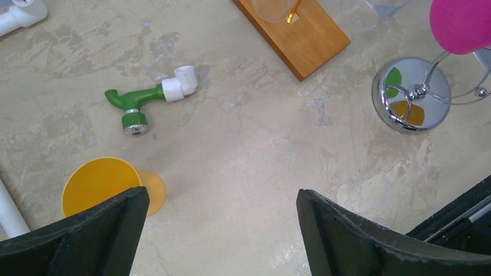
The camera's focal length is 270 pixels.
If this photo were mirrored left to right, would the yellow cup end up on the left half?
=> No
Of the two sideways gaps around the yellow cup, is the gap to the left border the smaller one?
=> Yes
